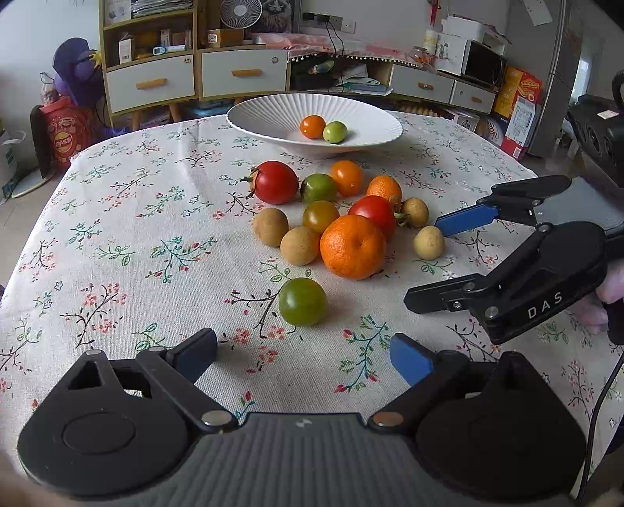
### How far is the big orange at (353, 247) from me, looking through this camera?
6.7 inches.

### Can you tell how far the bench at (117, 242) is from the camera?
7.9 inches.

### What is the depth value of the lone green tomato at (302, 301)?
6.0 inches.

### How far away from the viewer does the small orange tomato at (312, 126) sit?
12.7 inches.

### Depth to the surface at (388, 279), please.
7.7 inches.

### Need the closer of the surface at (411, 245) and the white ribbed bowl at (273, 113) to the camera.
The surface at (411, 245).

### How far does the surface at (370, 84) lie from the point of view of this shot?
46.2 inches.

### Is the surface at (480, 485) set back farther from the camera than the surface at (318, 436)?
No.

